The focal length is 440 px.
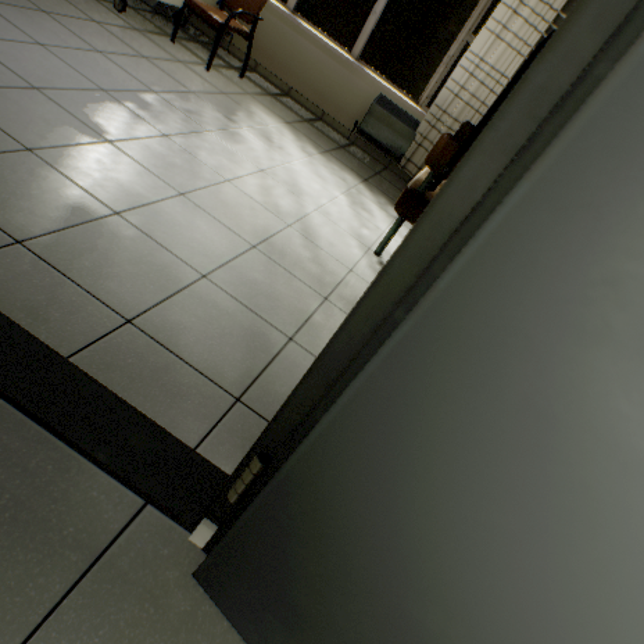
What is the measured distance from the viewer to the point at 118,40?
12.6 ft

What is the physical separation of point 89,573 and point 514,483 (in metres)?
1.02

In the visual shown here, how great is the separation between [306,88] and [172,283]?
4377 mm

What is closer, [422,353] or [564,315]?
[564,315]

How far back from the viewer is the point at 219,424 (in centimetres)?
156

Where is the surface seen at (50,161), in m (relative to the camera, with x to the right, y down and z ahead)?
(-1.27, -0.75, 2.17)

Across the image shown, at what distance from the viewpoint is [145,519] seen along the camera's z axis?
1.22 meters

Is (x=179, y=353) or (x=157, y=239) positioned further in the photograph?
(x=157, y=239)

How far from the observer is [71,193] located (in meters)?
2.07

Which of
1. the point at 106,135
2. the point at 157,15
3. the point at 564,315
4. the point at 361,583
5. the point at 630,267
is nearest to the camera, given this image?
the point at 630,267

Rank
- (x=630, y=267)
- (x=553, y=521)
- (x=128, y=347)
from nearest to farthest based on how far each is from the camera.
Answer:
(x=630, y=267) < (x=553, y=521) < (x=128, y=347)

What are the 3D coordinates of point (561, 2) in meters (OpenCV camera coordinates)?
(2.28, -3.03, 4.15)

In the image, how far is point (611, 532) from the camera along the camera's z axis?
21.9 inches

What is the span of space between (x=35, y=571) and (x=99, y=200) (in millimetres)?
1628

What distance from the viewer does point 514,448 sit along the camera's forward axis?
598 mm

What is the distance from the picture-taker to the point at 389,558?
77cm

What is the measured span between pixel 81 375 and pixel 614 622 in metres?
1.43

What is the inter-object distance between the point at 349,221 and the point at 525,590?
3152 millimetres

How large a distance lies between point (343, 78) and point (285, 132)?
1.45 meters

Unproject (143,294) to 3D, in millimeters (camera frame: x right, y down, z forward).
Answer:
(-715, -108, 1836)

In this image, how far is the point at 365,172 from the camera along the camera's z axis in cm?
483

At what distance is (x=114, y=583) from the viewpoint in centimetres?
109

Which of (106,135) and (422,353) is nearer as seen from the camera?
(422,353)
